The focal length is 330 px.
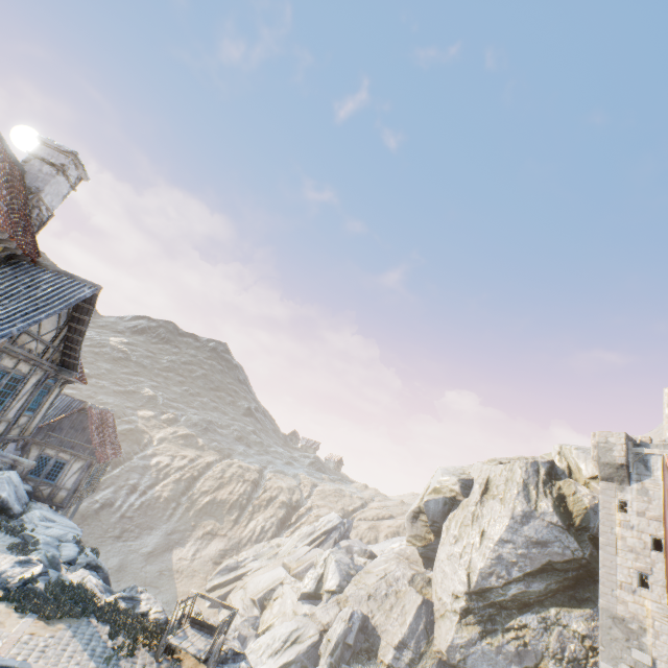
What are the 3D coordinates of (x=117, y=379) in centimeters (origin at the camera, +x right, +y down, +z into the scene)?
(-5123, 1074, 7900)

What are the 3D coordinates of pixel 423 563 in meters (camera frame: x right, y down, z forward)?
(8.17, 20.99, 30.59)

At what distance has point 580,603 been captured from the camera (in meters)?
19.9

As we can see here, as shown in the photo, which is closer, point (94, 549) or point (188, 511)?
point (94, 549)

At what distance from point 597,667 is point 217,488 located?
4903 centimetres

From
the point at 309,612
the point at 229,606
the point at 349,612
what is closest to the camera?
the point at 229,606

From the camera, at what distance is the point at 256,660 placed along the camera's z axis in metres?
25.0

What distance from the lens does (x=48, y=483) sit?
2070 cm

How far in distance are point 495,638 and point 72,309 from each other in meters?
29.1

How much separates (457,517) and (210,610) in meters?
26.0

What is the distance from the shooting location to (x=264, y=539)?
46.1 metres

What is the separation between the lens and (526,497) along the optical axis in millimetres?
23906

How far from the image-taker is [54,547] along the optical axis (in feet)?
48.5

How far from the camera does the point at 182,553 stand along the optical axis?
40125 mm

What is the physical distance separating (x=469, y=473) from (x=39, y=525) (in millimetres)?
33602

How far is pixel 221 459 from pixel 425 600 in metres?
49.9

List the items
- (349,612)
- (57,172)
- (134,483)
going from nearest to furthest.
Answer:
(57,172), (349,612), (134,483)

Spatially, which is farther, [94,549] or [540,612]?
[540,612]

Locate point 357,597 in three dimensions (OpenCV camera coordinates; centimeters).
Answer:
(205, 2299, 2914)

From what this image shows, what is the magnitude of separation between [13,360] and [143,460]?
167ft

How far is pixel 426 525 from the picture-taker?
3344 centimetres

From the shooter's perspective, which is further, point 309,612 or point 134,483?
point 134,483

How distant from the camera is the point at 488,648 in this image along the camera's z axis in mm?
20578
